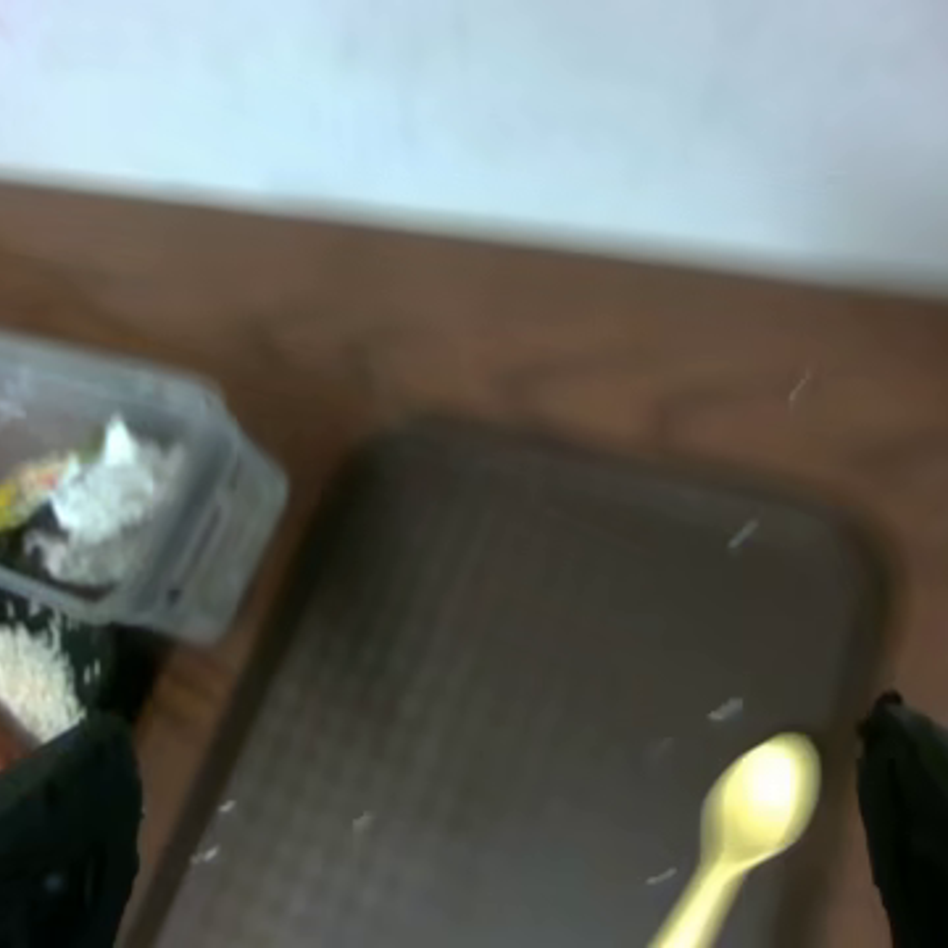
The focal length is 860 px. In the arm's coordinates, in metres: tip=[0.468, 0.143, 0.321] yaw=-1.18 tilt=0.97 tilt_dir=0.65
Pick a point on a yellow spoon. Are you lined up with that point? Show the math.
Yellow spoon: pixel (757, 815)
Going straight down, the gripper lands at: (742, 896)
Error right in the picture ≈ 0.011 m
Error up in the picture ≈ 0.031 m
Picture right, in the arm's axes = (cos(yaw), sin(yaw)) = (cos(-1.18), sin(-1.18)) = (0.381, -0.925)
Picture up, in the arm's axes = (-sin(yaw), cos(yaw)) = (0.925, 0.381)
Move = error right × picture right + error up × picture up = 0.011 × (0.381, -0.925) + 0.031 × (0.925, 0.381) = (0.033, 0.002) m
Goal = tip + move = (0.468, 0.143) + (0.033, 0.002) = (0.501, 0.145) m
Length of the move = √(0.033² + 0.002²) = 0.033 m
Lined up (within 0.02 m)? 0.033 ≥ 0.02, so no
